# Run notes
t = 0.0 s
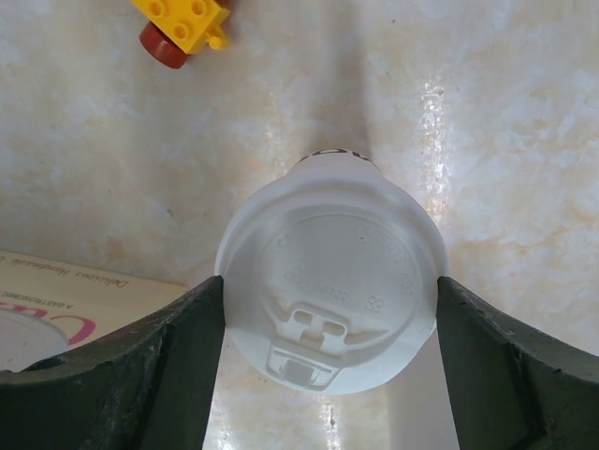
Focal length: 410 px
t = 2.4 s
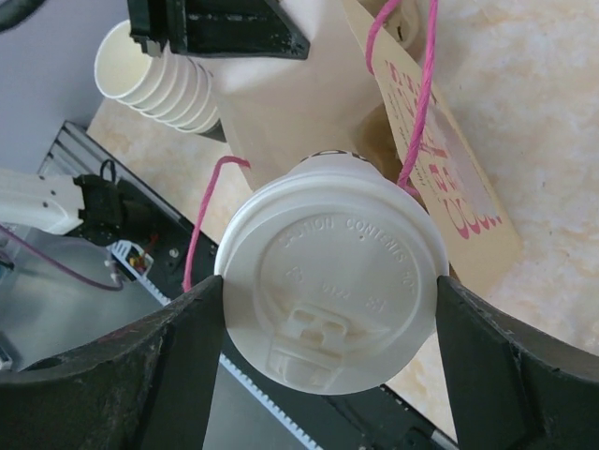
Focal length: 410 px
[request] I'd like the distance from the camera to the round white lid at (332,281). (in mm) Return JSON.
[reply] {"result_mm": 143}
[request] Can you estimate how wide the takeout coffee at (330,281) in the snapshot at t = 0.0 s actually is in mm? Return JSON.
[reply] {"result_mm": 81}
